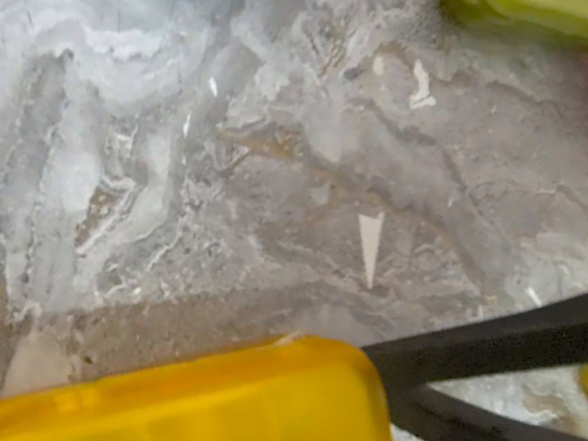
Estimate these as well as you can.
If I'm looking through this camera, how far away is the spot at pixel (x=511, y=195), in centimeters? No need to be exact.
21 cm.
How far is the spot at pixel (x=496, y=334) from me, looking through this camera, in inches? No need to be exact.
5 in.
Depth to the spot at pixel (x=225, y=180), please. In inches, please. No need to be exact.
5 in.
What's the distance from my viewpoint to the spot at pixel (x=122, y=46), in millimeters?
111 mm.
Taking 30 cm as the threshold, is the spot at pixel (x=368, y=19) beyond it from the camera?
No.
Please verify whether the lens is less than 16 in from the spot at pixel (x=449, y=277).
Yes.
